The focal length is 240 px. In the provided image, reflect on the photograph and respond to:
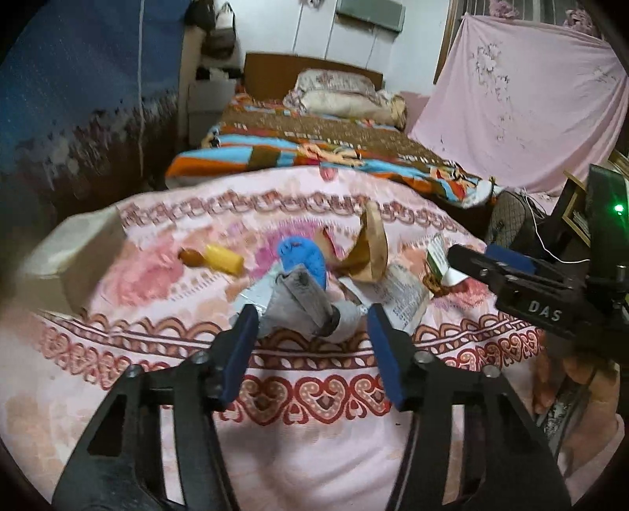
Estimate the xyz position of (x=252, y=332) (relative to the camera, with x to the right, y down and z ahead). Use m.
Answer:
(-0.025, 0.035, 0.098)

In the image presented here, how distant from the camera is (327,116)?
164.4 centimetres

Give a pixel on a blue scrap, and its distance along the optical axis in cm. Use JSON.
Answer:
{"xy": [303, 257], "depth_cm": 13.9}

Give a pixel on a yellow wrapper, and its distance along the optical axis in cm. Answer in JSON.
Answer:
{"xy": [224, 258], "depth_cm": 16.9}

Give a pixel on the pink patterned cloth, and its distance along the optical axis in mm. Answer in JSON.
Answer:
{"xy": [314, 432], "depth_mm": 95}

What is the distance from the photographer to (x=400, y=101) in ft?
5.841

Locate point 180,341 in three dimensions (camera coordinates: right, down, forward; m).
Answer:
(-0.074, 0.052, 0.117)

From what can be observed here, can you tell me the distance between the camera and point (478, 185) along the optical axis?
0.764 meters

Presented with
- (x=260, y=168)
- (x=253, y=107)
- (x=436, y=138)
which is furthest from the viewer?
(x=253, y=107)

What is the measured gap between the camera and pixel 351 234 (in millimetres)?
220

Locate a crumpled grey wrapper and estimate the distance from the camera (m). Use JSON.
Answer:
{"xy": [310, 306], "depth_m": 0.111}

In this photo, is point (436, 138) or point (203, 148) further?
point (436, 138)

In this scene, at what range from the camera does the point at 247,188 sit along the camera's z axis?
0.844 ft

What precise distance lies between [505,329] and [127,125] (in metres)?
1.236

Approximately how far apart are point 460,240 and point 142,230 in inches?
14.25

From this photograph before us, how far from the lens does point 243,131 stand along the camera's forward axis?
2.758 ft

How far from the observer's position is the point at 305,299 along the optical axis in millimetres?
109

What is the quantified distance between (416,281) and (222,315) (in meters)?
0.141

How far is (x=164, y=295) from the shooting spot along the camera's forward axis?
0.143 metres

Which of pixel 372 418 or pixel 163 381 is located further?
pixel 372 418

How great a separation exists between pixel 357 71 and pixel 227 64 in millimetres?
1289
